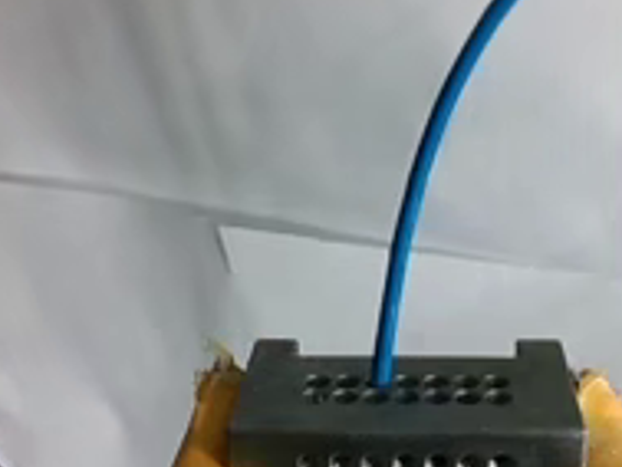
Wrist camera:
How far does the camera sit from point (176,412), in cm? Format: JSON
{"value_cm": 51.5}
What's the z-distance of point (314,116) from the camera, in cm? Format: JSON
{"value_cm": 39.7}
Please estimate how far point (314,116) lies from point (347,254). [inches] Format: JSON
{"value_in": 2.4}
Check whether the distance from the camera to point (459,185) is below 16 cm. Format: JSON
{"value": false}
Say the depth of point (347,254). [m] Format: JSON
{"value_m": 0.416}
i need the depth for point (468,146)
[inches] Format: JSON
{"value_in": 14.7}
